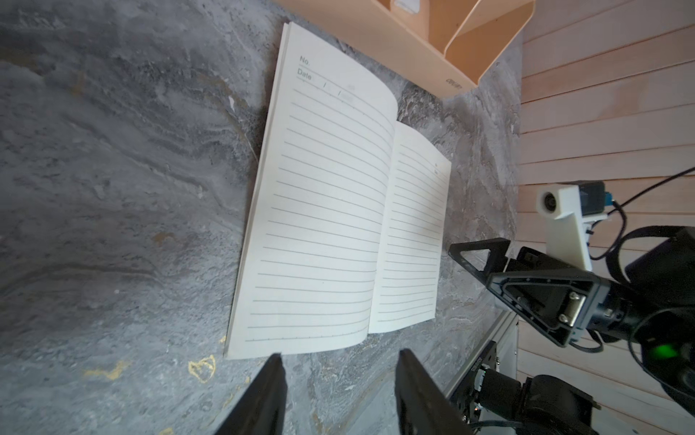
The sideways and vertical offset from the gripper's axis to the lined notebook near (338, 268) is 2 mm to the left and 37 mm down.
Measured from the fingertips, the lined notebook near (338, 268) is 112 mm away.
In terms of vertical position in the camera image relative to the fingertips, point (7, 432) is further down.
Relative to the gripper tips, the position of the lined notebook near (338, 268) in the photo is higher.
